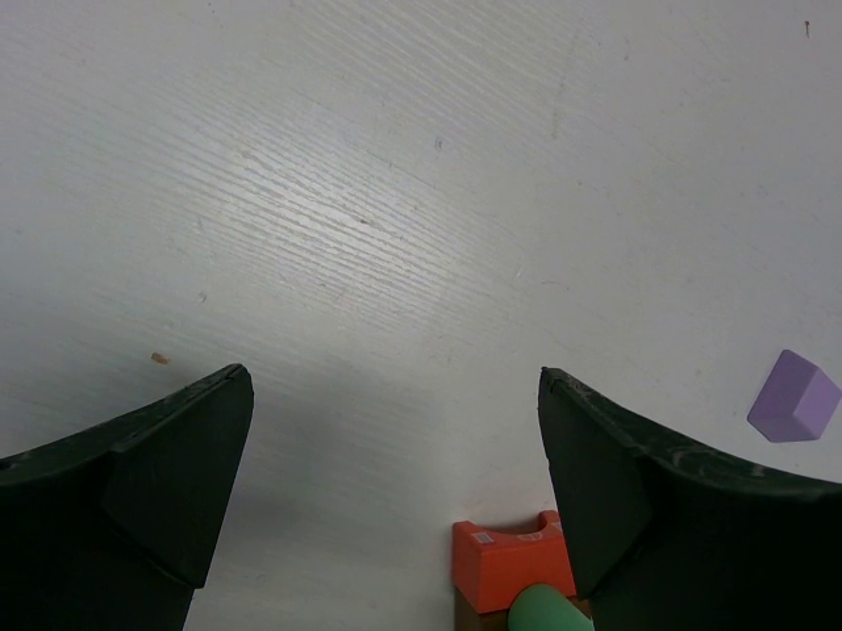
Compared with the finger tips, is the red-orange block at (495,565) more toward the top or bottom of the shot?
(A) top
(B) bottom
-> (B) bottom
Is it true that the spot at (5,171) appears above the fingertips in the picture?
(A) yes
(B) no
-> (A) yes
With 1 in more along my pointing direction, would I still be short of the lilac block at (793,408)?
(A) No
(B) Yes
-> (B) Yes
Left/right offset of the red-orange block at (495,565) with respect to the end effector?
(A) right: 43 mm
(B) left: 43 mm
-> (A) right: 43 mm
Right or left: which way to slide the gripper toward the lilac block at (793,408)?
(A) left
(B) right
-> (B) right
